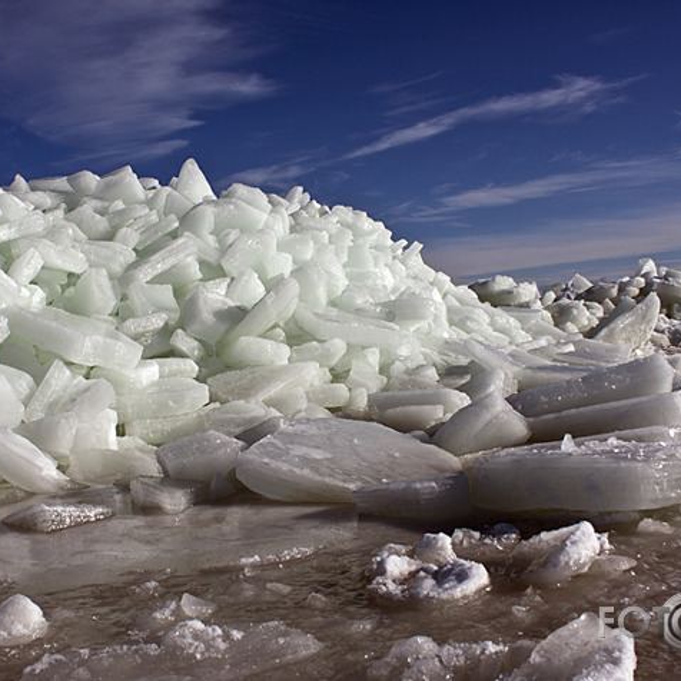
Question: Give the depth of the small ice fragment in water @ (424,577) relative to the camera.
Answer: The small ice fragment in water @ (424,577) has a depth from the camera of 3365 mm.

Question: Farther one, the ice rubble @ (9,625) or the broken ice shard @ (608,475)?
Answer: In this photo, of the ice rubble @ (9,625) and the broken ice shard @ (608,475), the more distant one is the broken ice shard.

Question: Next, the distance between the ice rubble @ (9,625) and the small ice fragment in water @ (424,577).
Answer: The estimated distance from the small ice fragment in water @ (424,577) to the ice rubble @ (9,625) is 1183 mm.

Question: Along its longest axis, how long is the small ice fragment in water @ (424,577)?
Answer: The estimate for the length of the small ice fragment in water @ (424,577) is 361 mm.

